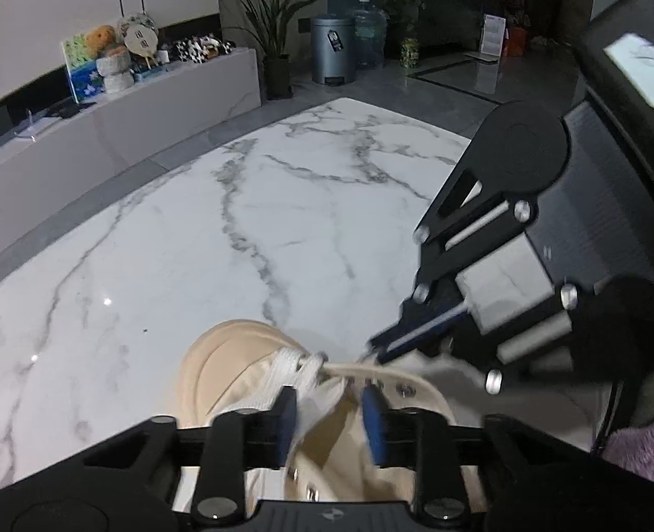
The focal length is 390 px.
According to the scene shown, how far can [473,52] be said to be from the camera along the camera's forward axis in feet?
9.650

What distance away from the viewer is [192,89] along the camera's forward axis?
1.455m

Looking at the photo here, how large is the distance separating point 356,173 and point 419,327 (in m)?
0.350

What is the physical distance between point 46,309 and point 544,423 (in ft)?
1.584

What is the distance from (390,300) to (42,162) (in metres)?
1.378

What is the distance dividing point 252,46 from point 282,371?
1931 millimetres

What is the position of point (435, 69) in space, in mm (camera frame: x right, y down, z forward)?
(728, -1358, 2345)

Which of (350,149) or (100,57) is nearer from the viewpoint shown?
(350,149)

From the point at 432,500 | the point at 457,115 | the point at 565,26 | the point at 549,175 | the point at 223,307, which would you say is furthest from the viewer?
the point at 565,26

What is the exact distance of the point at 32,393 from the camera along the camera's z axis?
26.2 centimetres

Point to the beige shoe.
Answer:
(226, 350)

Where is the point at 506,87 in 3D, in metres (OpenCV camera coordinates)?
(1.201, -1.244, 2.235)

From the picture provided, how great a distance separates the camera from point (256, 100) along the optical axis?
1744 millimetres

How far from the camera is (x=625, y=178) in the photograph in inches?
4.16

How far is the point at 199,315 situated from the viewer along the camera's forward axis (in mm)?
327

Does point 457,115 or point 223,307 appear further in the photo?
point 457,115

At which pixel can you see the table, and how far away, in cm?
(205, 246), 39.4 cm

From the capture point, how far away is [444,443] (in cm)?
7.9

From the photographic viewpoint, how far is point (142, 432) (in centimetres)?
8.0
